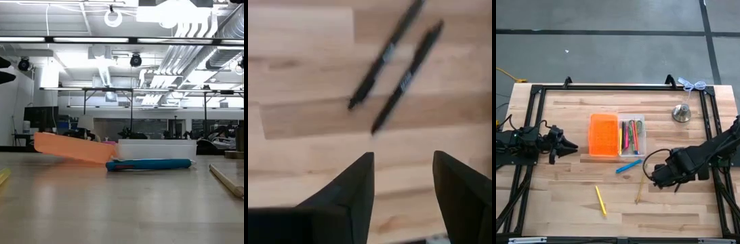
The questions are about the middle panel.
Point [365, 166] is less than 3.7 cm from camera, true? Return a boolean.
False
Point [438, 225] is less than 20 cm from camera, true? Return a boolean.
False
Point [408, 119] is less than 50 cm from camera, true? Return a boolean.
True
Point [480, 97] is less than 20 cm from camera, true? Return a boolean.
False
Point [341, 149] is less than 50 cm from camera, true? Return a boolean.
True
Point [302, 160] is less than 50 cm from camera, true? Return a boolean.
True
